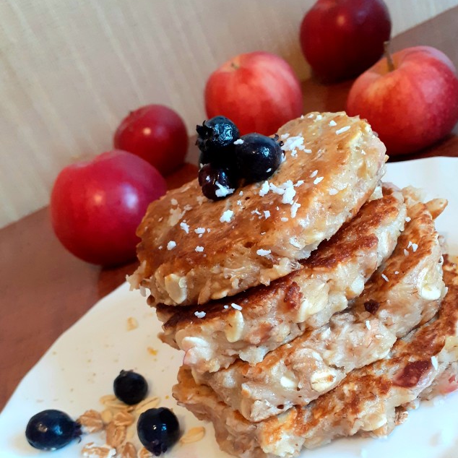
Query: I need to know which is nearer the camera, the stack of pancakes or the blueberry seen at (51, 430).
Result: stack of pancakes
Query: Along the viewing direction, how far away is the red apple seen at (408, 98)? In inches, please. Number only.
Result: 12.3
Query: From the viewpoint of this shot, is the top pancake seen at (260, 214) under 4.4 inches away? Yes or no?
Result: No
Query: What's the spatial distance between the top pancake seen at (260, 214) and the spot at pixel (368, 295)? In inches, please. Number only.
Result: 1.4
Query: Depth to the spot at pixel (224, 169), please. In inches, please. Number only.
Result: 8.8
